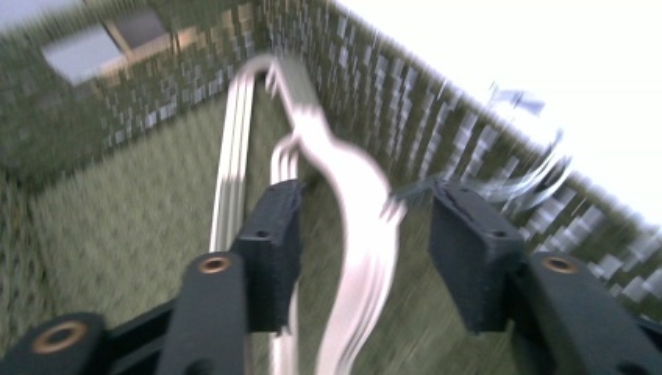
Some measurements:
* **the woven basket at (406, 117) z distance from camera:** 20.5 cm.
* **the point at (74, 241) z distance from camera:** 26.3 cm.
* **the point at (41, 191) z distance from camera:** 28.7 cm.
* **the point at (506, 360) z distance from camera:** 20.2 cm.
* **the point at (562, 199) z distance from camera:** 14.0 cm.
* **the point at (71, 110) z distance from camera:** 26.6 cm.
